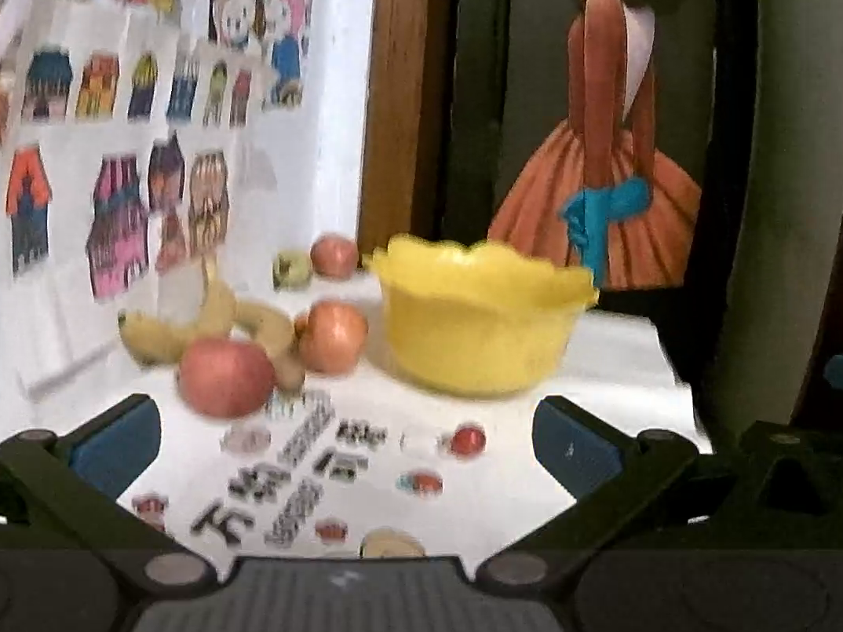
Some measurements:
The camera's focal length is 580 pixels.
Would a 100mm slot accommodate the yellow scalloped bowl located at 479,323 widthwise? No.
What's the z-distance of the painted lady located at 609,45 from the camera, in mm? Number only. 1045
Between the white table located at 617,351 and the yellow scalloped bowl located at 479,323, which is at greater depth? white table
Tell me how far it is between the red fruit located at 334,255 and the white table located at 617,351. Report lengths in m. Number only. 0.388
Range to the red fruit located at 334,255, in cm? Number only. 78.9
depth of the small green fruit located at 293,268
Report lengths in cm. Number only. 73.5
